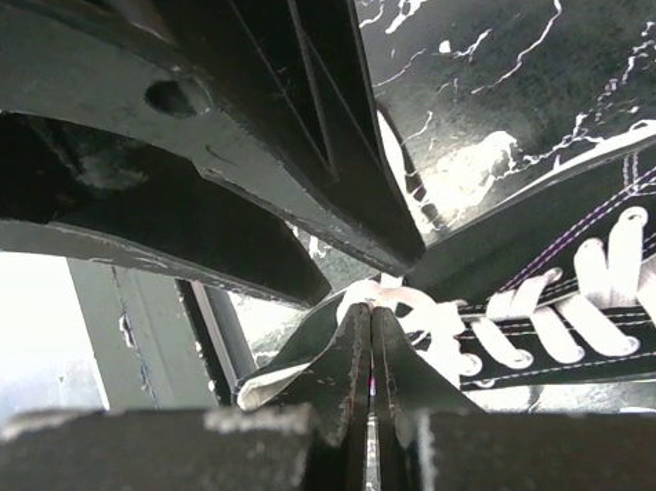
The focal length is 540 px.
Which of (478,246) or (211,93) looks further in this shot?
(478,246)

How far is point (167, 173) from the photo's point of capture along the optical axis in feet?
0.458

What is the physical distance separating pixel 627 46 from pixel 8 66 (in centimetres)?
21.7

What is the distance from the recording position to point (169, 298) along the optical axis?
39.1 centimetres

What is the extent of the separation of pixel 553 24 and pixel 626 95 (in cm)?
4.6

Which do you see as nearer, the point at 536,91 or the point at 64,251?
the point at 64,251

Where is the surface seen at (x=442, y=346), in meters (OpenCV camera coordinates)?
(0.038, 0.033, 0.176)

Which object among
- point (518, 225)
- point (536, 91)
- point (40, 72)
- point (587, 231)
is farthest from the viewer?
point (536, 91)

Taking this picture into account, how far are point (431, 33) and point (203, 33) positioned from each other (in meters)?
0.187

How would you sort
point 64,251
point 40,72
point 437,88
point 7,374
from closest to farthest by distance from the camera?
point 40,72 → point 64,251 → point 437,88 → point 7,374

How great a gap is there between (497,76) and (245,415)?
0.778 feet

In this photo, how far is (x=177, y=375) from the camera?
1.266ft

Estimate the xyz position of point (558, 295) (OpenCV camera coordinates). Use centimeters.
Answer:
(7.5, 1.6, 17.0)

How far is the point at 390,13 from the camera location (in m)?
0.275

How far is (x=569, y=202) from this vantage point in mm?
190

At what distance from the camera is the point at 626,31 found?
20.6 cm

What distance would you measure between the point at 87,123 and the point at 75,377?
0.444 metres

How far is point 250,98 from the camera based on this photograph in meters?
0.104

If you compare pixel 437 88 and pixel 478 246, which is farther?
pixel 437 88

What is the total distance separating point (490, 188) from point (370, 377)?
169 mm

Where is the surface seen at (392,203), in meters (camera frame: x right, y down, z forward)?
(0.016, -0.011, 0.135)

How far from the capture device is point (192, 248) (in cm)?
13.6

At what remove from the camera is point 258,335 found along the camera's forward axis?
13.34 inches
